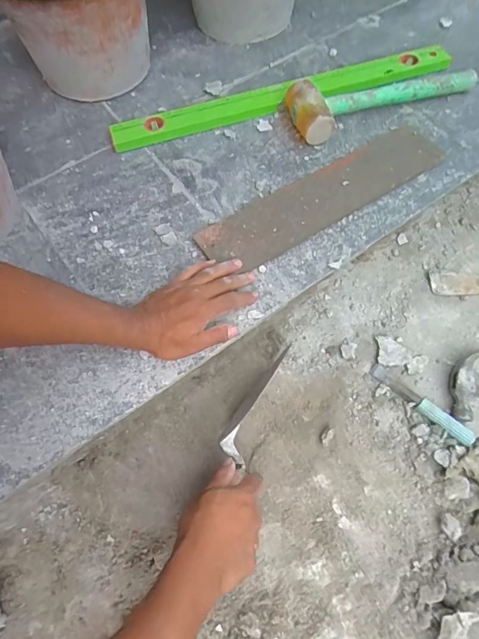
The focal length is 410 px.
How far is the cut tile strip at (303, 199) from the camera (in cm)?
59.1
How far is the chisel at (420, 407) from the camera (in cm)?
56.0
